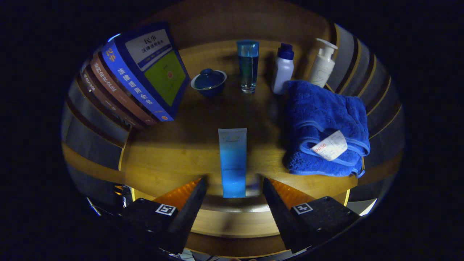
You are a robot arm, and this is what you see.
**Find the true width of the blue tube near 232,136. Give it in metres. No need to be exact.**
Something like 0.03 m.

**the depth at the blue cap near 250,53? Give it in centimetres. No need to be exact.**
It's roughly 14 cm from the lens.

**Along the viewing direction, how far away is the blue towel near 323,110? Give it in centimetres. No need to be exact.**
Somewhere near 12 cm.

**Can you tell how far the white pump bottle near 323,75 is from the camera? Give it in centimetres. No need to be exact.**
Looks like 16 cm.

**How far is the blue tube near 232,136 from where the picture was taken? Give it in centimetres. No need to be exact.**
About 18 cm from the camera.

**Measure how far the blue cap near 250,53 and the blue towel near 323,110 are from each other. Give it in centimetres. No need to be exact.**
approx 14 cm

